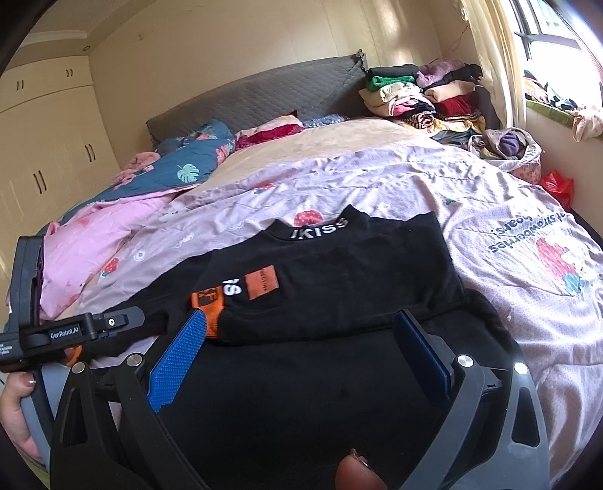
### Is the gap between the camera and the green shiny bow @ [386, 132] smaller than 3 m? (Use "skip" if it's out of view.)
skip

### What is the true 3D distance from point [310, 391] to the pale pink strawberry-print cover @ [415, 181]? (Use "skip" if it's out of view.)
0.474 m

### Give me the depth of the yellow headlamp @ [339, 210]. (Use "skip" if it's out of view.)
skip

